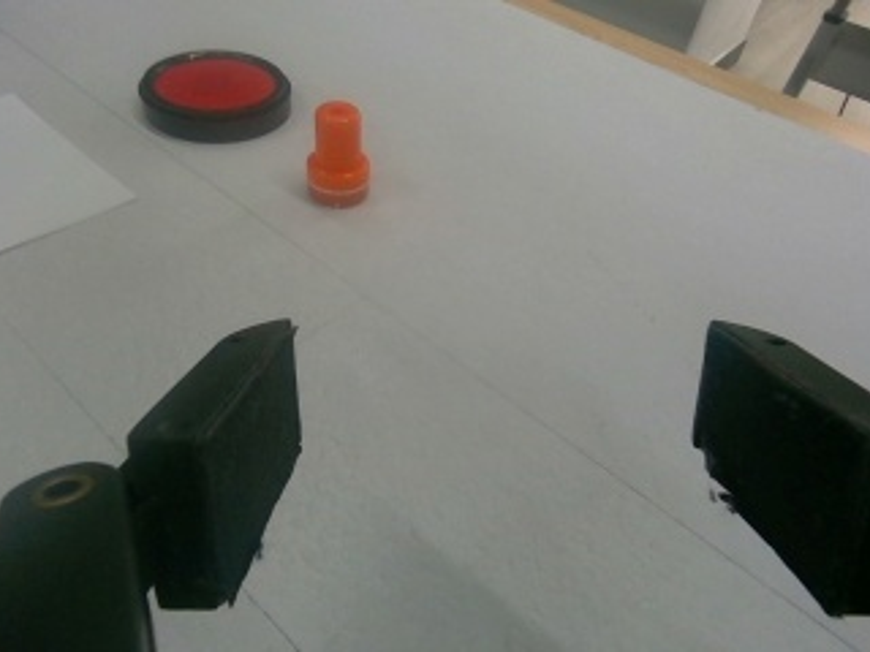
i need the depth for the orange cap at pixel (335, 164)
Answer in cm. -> 23.7cm, roughly.
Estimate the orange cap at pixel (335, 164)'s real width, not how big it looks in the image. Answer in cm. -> Best guess: 1.9cm.
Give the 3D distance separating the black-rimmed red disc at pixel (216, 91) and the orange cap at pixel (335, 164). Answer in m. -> I'd say 0.089m.
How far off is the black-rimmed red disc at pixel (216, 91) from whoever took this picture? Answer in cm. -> I'd estimate 27.8cm.
